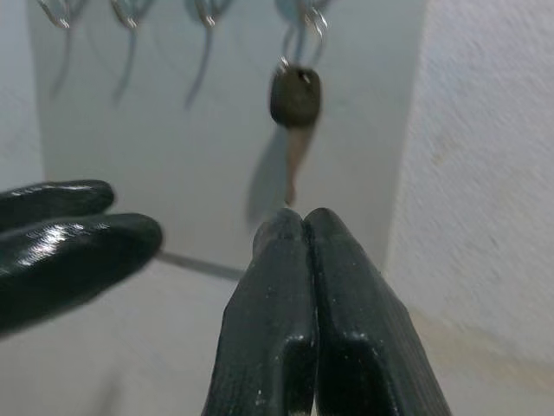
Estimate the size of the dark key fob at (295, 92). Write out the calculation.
Physical size ≈ 3.1 cm
Edges: (295, 66), (295, 127)
Size in pixels = 127 - 66 = 61 px
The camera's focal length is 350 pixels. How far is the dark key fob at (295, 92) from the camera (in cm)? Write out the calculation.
Distance = focal length · physical size / size in pixels = 350 · 3.1 / 61 = 17.8 cm
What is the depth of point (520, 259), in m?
0.177
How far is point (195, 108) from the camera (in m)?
0.225
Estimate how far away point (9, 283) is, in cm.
8.9
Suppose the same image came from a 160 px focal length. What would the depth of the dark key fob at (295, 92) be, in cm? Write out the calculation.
Distance = focal length · physical size / size in pixels = 160 · 3.1 / 61 = 8.1 cm
